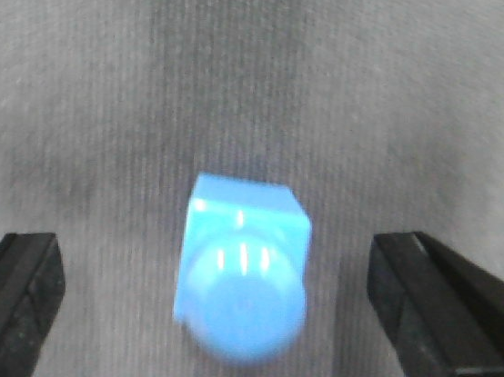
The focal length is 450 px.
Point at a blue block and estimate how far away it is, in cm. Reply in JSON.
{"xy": [241, 297], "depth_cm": 9.4}
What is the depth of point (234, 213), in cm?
11.0
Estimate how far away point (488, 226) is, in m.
0.145
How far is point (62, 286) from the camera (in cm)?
12.0
